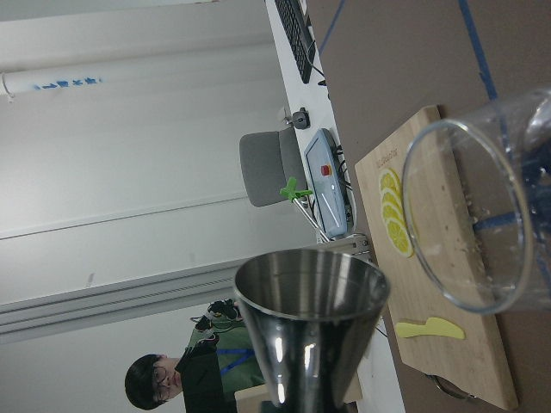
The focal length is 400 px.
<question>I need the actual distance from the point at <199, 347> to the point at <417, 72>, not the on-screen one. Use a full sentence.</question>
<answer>The vector from the point at <199, 347> to the point at <417, 72> has a length of 106.2 cm.</answer>
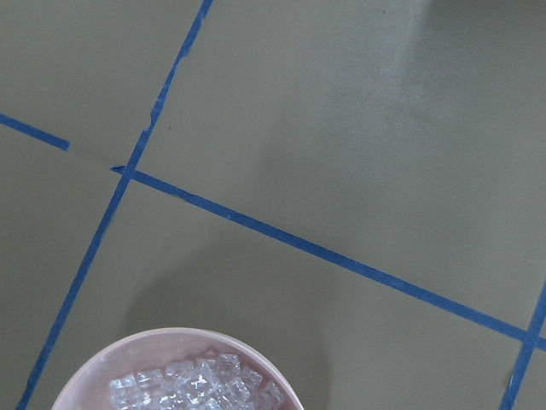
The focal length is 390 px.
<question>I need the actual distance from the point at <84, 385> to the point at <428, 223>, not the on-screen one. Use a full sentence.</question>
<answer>The vector from the point at <84, 385> to the point at <428, 223> has a length of 31.7 cm.</answer>
